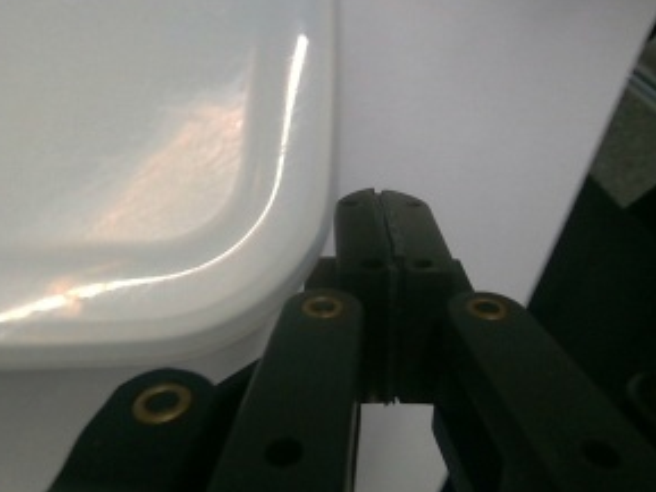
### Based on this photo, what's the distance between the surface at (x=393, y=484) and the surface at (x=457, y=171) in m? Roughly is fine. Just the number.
0.10

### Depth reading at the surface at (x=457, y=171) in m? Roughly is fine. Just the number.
0.17

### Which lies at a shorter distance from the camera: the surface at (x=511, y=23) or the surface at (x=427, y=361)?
surface at (x=427, y=361)

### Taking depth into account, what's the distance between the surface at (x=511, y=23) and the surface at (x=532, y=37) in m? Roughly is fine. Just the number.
0.01

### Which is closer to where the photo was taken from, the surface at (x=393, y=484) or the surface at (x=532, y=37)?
surface at (x=393, y=484)

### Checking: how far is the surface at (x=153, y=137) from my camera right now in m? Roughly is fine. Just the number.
0.15

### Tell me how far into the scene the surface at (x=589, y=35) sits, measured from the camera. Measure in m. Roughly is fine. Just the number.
0.21

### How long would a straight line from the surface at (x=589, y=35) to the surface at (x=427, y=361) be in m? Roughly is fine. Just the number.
0.20

